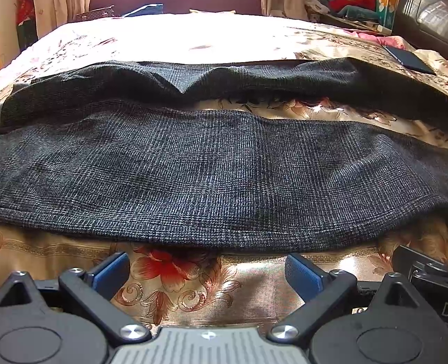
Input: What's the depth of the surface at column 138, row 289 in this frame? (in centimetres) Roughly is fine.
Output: The camera is 15cm from the surface at column 138, row 289.
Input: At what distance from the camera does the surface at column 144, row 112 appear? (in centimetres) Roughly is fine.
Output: Maybe 28cm.
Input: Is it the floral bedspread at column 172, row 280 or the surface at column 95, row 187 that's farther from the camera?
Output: It would be the surface at column 95, row 187.
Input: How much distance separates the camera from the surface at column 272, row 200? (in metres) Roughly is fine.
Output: Its depth is about 0.21m.
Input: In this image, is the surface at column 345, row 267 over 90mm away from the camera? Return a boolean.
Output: True
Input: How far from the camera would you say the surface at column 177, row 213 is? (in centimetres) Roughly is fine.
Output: The camera is 19cm from the surface at column 177, row 213.
